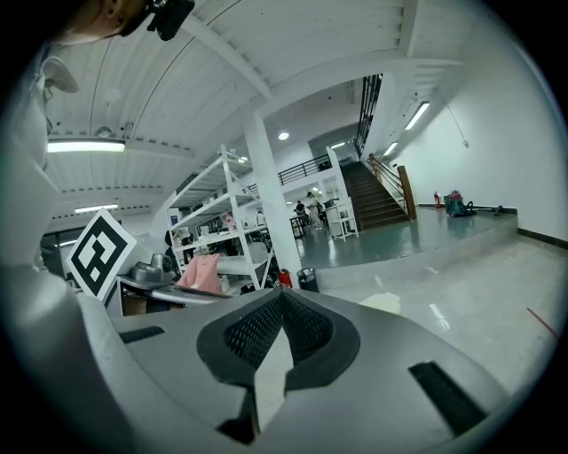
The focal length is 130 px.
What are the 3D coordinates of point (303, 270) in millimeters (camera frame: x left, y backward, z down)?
(-248, -1704, 602)

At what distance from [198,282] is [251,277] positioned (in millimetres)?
550

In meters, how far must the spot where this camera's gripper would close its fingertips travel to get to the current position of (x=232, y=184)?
1.385

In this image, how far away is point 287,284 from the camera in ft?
4.973

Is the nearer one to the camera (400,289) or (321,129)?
(400,289)

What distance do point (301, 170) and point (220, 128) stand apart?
5.906 m

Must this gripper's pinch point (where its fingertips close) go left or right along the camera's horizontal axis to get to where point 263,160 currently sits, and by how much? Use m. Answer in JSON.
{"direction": "left", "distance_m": 0.273}

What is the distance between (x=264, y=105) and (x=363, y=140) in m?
5.447

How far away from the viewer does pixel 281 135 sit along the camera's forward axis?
20.631 ft

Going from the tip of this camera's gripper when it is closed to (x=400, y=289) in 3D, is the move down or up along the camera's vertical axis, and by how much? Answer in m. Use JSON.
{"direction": "down", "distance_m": 0.642}

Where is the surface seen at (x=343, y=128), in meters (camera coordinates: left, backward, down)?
(-3.191, -6.027, -5.235)

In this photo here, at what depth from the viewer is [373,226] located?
116.78 inches

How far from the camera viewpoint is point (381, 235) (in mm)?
2203

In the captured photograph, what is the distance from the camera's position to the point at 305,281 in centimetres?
155.9

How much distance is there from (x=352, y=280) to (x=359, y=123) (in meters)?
5.918

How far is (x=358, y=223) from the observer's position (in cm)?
307.2

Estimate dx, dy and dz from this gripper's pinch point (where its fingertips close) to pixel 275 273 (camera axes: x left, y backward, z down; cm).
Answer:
(12.9, -173.3, 64.8)

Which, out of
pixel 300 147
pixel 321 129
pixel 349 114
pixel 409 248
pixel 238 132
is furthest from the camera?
pixel 300 147

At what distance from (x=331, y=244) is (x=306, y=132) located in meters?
6.717

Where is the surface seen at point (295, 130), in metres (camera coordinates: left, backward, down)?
(-0.577, -6.280, -4.982)

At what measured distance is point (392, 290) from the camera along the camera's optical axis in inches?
44.37

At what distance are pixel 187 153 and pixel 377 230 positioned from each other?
4.260 meters

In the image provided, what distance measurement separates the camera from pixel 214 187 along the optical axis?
6.286 feet

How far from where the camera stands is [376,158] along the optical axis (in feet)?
15.366

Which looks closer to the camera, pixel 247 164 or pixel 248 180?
pixel 247 164

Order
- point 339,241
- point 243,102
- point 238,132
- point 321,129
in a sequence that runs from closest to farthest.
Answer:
point 243,102 < point 238,132 < point 339,241 < point 321,129

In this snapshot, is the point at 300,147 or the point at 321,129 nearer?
the point at 321,129
